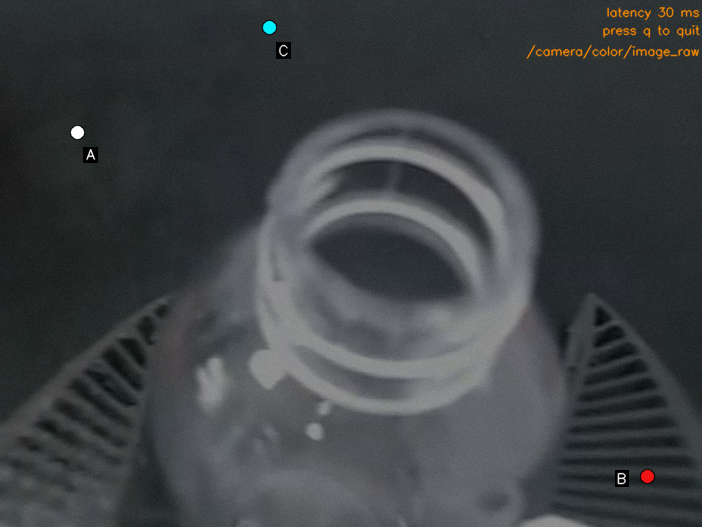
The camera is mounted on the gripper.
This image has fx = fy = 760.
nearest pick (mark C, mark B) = mark B
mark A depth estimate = 195 millimeters
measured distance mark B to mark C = 172 millimeters
